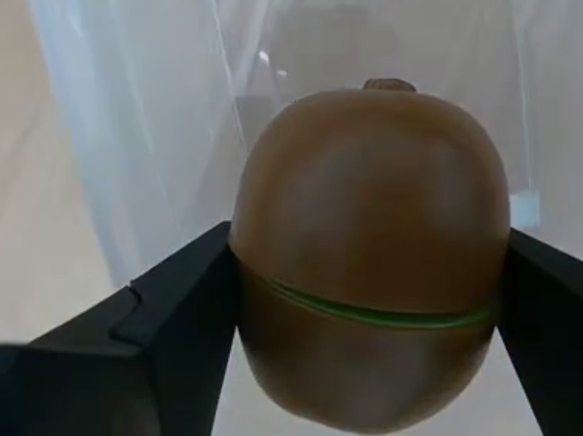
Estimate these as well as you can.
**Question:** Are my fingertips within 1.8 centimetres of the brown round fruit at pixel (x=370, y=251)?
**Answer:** no

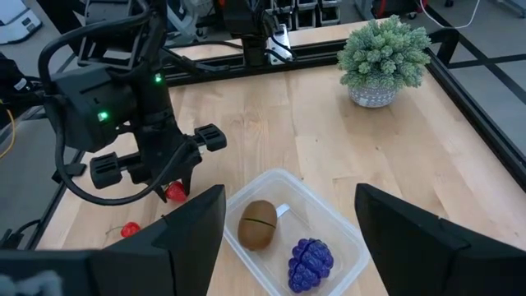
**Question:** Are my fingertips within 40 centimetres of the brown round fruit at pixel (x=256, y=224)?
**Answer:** yes

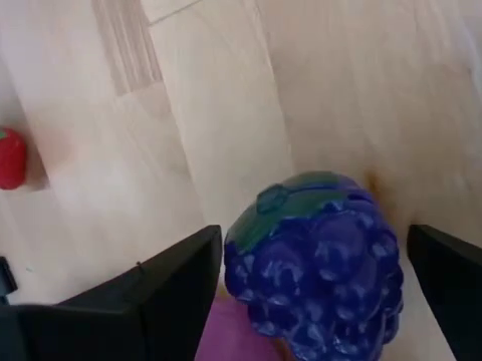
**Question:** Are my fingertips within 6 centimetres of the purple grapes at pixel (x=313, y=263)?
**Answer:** yes

